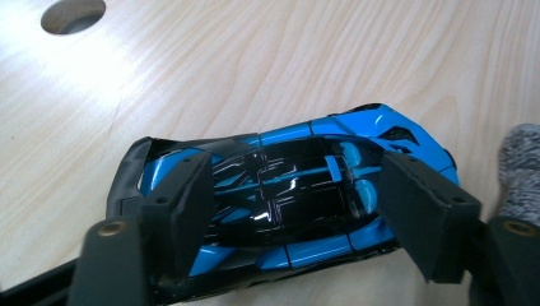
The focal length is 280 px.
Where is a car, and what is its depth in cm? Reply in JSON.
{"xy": [294, 223], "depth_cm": 10.9}
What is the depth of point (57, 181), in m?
0.150
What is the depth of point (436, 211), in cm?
6.9
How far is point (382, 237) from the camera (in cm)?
11.0
